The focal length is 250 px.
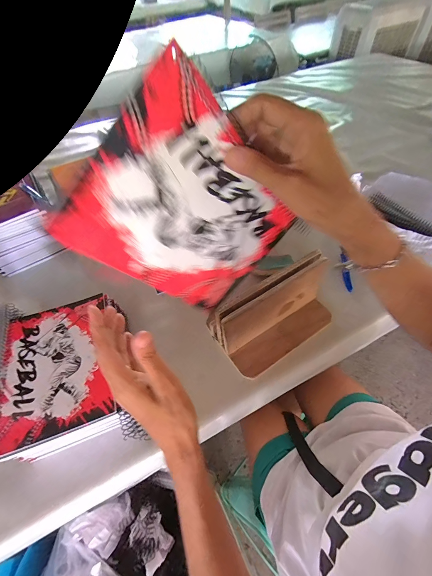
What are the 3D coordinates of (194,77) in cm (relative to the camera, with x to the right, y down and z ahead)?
(-1.3, -13.1, 15.9)

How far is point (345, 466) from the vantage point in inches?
14.27

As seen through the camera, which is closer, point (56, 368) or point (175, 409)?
point (175, 409)

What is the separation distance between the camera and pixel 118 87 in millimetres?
1473

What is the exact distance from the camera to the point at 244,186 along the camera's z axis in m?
0.231

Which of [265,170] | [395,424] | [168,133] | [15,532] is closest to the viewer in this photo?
[168,133]

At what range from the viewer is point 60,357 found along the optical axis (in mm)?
366

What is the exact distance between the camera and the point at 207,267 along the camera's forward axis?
269mm

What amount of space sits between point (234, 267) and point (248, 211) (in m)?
0.064

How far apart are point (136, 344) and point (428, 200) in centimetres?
70.9

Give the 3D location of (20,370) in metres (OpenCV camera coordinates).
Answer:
(-0.272, 0.115, 0.354)

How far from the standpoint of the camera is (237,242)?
0.266 meters

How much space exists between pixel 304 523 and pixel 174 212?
0.442 meters

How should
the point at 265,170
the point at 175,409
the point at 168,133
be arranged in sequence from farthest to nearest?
1. the point at 175,409
2. the point at 265,170
3. the point at 168,133

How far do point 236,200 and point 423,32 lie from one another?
2.354 m

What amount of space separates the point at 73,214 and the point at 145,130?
0.250 ft

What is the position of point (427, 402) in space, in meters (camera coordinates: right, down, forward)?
(0.855, 0.461, 1.027)

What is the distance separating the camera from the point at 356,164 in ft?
2.342

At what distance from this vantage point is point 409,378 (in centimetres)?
107.7

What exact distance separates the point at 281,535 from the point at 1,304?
0.637m

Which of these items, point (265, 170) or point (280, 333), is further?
point (280, 333)

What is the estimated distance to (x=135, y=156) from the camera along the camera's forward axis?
0.581 ft
